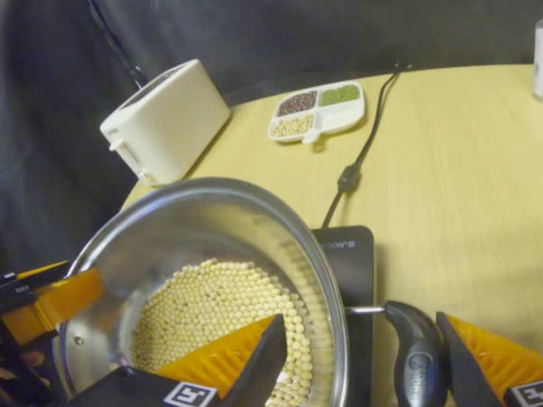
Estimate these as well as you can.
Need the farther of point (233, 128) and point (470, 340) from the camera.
point (233, 128)

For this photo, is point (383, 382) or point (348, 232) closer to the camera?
point (383, 382)

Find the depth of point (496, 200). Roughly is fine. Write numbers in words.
twenty-five centimetres

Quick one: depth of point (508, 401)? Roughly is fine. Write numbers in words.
five centimetres

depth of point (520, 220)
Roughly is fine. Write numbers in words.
twenty-two centimetres

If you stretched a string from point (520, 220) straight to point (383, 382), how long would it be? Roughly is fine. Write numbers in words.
twenty-two centimetres

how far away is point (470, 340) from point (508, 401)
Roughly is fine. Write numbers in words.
five centimetres

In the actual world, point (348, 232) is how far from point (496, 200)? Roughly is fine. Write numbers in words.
seventeen centimetres

